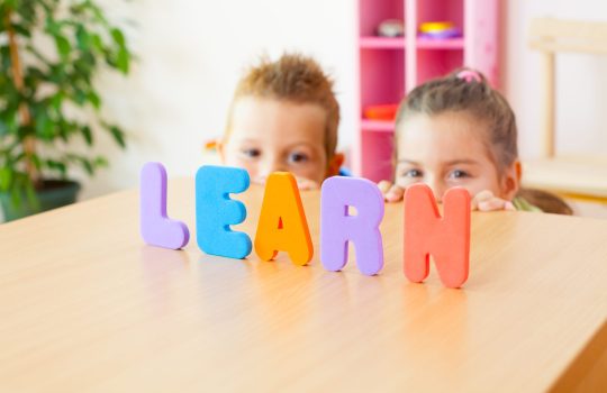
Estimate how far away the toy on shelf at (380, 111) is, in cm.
279.5
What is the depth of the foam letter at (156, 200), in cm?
136.2
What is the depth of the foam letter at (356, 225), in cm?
125.2
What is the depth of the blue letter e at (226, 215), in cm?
131.9
